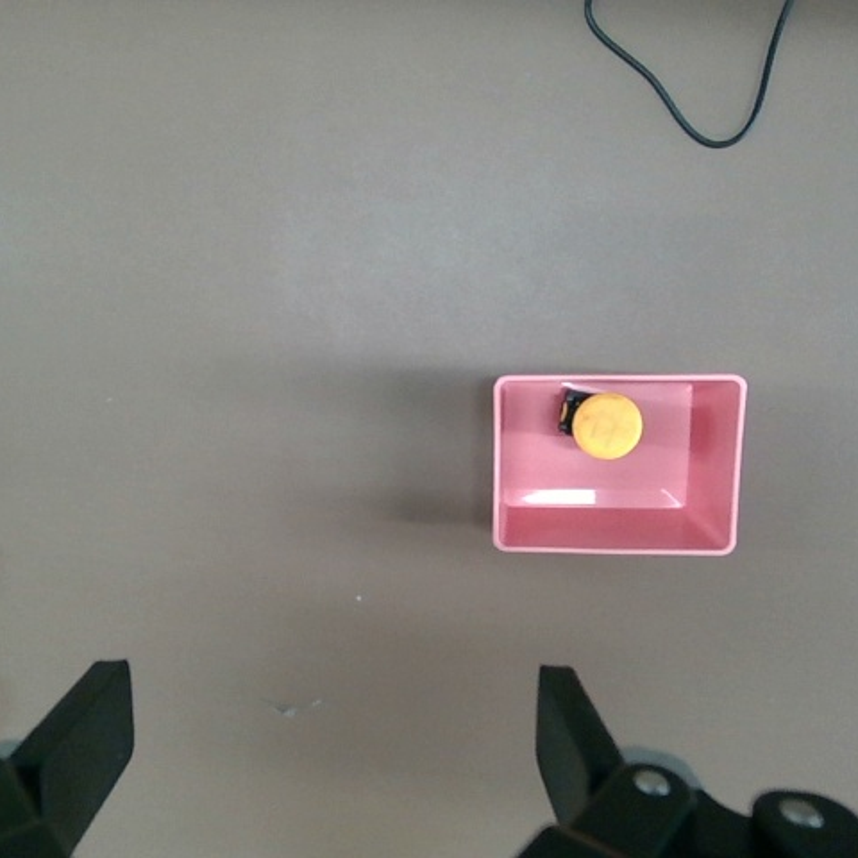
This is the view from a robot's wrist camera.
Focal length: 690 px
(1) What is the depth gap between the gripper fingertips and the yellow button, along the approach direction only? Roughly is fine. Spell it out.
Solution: twenty-four centimetres
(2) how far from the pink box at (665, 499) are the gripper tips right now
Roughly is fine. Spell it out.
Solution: thirty-eight centimetres
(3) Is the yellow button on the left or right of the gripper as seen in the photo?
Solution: right
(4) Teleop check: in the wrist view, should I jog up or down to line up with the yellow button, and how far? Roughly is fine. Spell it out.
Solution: up four centimetres
